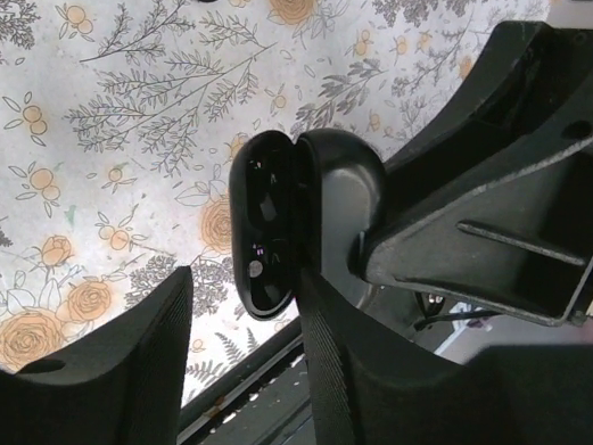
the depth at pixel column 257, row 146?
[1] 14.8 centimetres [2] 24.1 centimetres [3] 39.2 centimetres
1

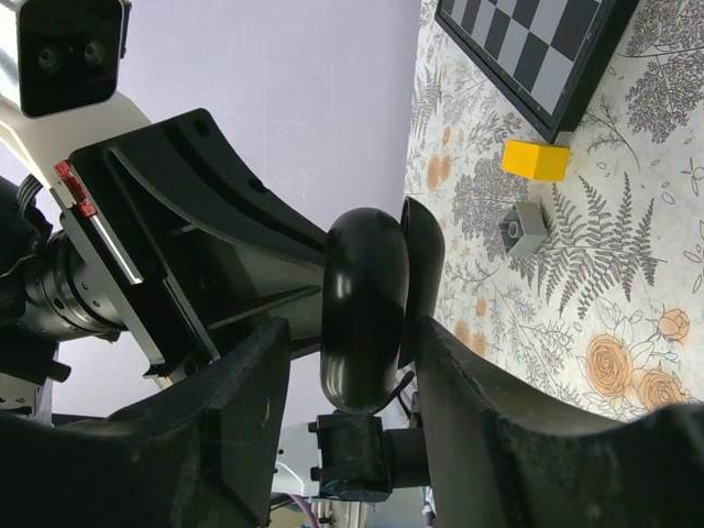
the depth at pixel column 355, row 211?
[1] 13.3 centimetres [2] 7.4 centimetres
1

